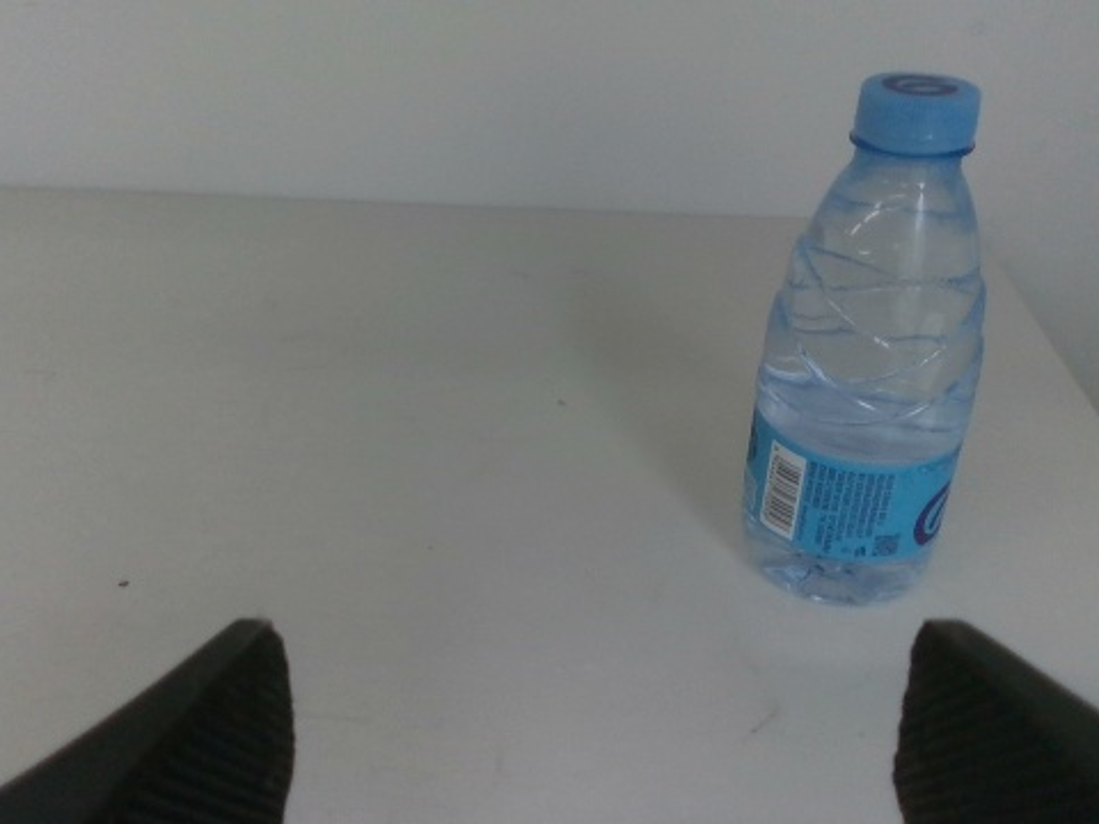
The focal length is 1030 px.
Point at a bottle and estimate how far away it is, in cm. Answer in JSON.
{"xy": [875, 344], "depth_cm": 29.5}
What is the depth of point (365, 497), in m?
0.39
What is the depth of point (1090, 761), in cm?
8.4
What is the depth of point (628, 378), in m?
0.47
